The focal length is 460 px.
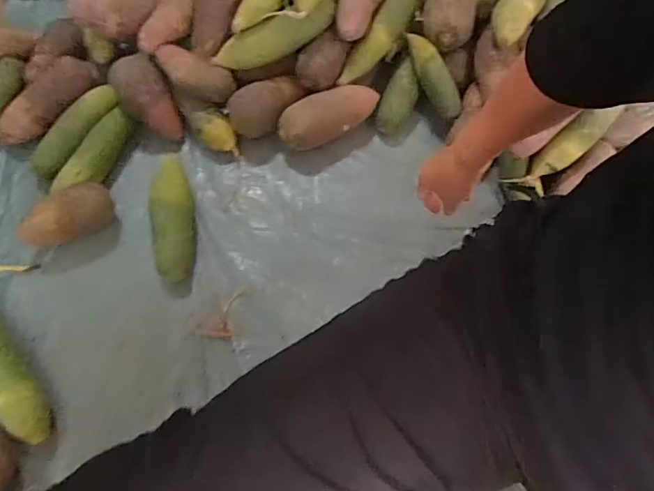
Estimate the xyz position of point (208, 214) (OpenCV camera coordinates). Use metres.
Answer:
(-0.191, -0.050, 0.741)

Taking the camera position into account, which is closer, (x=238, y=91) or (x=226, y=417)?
(x=226, y=417)

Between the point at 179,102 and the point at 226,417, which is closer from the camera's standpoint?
the point at 226,417

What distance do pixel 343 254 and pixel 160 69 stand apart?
409 millimetres

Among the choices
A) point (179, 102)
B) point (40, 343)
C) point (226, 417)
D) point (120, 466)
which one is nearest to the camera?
point (226, 417)

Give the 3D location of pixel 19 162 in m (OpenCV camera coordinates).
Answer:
(-0.502, -0.135, 0.753)

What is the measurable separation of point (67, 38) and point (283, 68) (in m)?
0.378

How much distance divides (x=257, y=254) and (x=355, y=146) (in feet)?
0.836

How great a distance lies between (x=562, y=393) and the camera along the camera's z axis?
11.25 inches

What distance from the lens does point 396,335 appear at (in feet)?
1.214

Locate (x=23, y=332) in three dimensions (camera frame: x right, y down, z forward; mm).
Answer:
(-438, 125, 664)

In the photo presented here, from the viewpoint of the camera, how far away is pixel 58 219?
2.157ft

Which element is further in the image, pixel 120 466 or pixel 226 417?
pixel 120 466

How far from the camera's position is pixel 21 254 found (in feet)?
2.411

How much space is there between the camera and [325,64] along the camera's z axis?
0.739 m

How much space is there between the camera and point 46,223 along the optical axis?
65.5 cm

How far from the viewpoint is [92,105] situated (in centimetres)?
74.9

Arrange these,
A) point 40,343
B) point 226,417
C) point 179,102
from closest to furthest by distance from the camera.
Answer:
point 226,417 → point 40,343 → point 179,102

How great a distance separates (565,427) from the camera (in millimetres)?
285

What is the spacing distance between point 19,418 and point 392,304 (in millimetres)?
517

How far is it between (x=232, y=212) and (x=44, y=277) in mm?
292

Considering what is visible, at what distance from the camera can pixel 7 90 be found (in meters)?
0.774

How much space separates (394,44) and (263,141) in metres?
0.272
